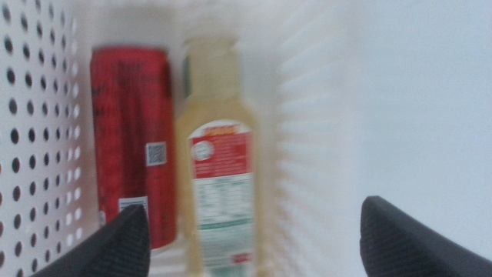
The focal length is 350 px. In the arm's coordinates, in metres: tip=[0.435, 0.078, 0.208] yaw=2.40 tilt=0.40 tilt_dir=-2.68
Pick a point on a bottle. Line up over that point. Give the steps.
Bottle: at (216, 129)
Spot straight below the gripper: (225, 184)
Error right in the picture ~ -0.005 m
Error up in the picture ~ 0.038 m
Picture right, in the arm's axes = (cos(yaw), sin(yaw)) = (cos(2.40), sin(2.40)) = (-0.737, 0.675)
Picture up, in the arm's axes = (-sin(yaw), cos(yaw)) = (-0.675, -0.737)
Move = error right * picture right + error up * picture up = -0.005 * (-0.737, 0.675) + 0.038 * (-0.675, -0.737) = (-0.022, -0.031) m
New position = tip + move = (0.435, 0.078) + (-0.022, -0.031) = (0.413, 0.047) m
Distance to move = sqrt((-0.022)**2 + (-0.031)**2) = 0.038 m
Lined up already (within 0.02 m)? 0.038 >= 0.02, so no
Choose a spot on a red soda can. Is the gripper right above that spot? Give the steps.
Red soda can: at (131, 74)
Spot straight below the gripper: (225, 184)
Error right in the picture ~ -0.061 m
Error up in the picture ~ 0.077 m
Picture right, in the arm's axes = (cos(yaw), sin(yaw)) = (cos(2.40), sin(2.40)) = (-0.737, 0.675)
Picture up, in the arm's axes = (-sin(yaw), cos(yaw)) = (-0.675, -0.737)
Move = error right * picture right + error up * picture up = -0.061 * (-0.737, 0.675) + 0.077 * (-0.675, -0.737) = (-0.007, -0.098) m
New position = tip + move = (0.435, 0.078) + (-0.007, -0.098) = (0.428, -0.020) m
Distance to move = sqrt((-0.007)**2 + (-0.098)**2) = 0.098 m
Lined up (within 0.02 m)? 0.098 >= 0.02, so no
